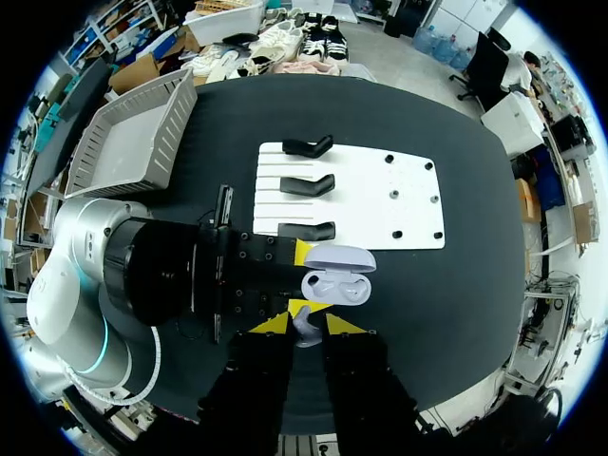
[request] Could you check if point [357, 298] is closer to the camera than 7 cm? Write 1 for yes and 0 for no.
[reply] 0
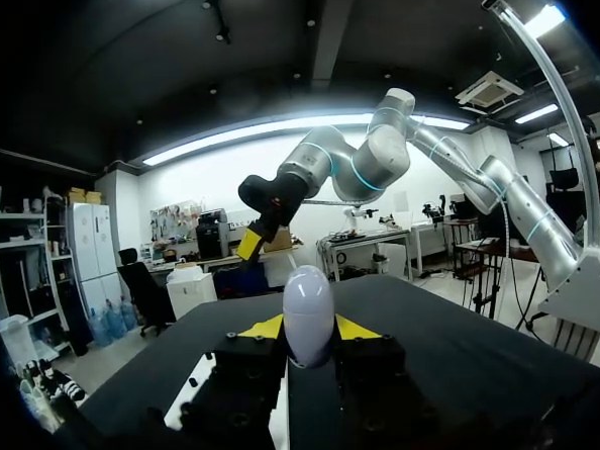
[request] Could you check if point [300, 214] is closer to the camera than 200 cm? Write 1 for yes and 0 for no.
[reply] 0
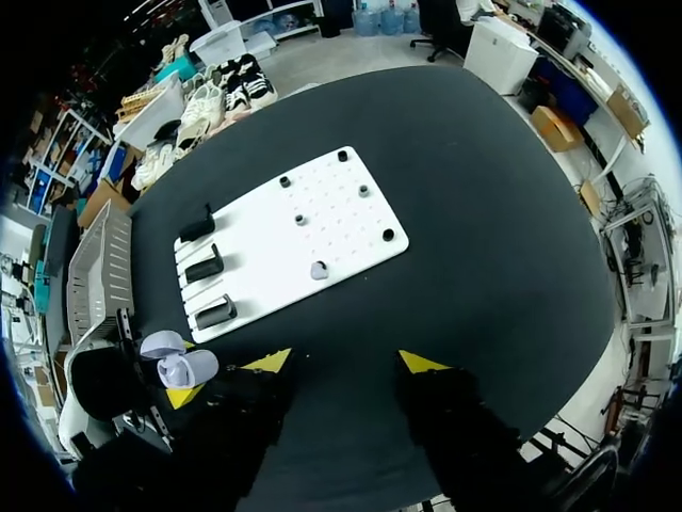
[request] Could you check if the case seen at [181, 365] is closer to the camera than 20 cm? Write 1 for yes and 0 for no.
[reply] 1
